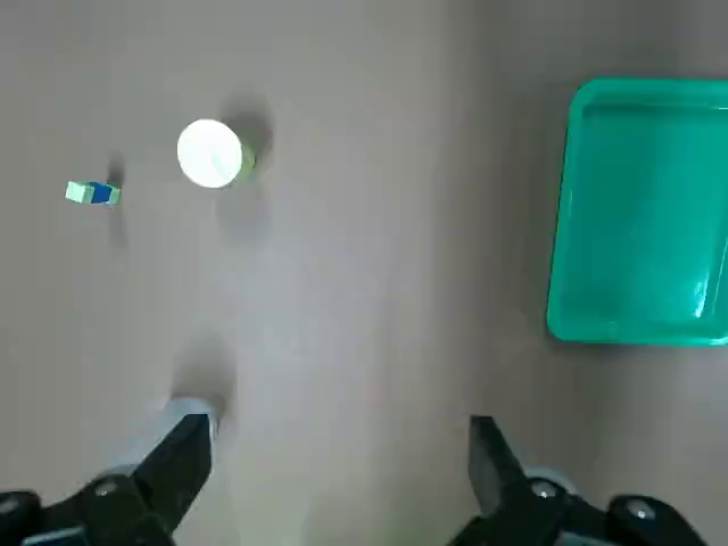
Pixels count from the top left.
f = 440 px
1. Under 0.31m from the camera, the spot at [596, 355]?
no
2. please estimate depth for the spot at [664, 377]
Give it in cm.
62.0cm
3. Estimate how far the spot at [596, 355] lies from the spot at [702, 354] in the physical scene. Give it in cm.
14.7cm
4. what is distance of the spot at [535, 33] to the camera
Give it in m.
0.545m
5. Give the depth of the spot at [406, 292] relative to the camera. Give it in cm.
61.0cm
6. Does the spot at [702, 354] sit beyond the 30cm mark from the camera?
yes
